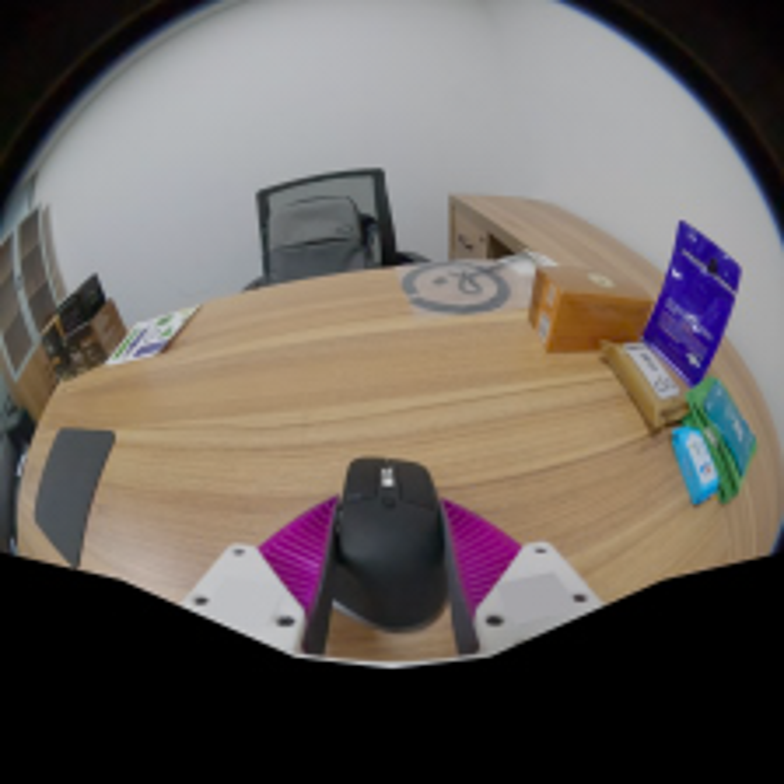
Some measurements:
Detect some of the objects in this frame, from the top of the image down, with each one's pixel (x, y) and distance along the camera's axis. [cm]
black office chair: [337, 222], 75.9 cm
orange cardboard box: [572, 309], 27.3 cm

